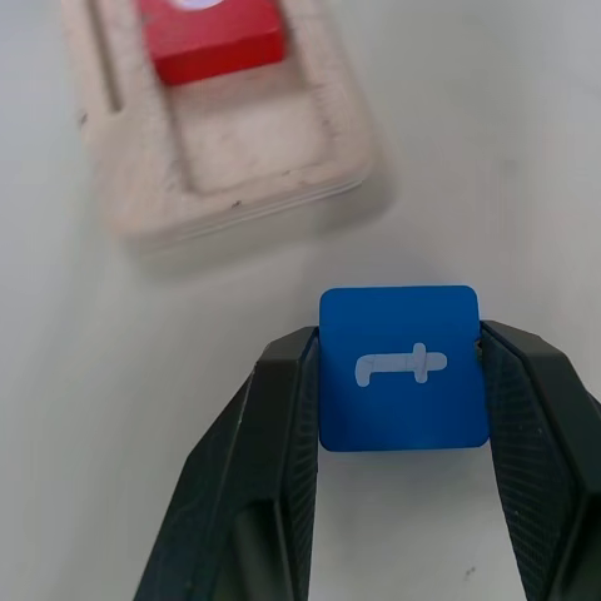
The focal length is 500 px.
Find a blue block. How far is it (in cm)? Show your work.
Location: (402, 385)
Opposite edges: (400, 288), (404, 448)
Apparent size = sqrt((404 - 400)**2 + (448 - 288)**2) = 160 px
Actual size ~ 3.0 cm
Distance from the camera = focal length * actual size / apparent size = 500 * 3.0 / 160 = 9.4 cm
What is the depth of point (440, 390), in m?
0.092
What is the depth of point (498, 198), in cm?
12.0
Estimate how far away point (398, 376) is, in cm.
9.3
